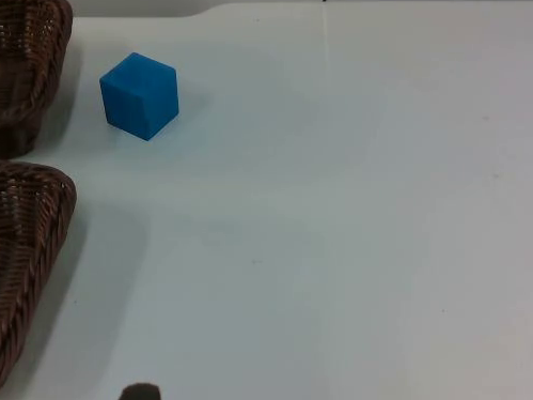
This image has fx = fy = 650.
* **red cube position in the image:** No red cube in view
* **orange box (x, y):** No orange box in this image
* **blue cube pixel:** (138, 95)
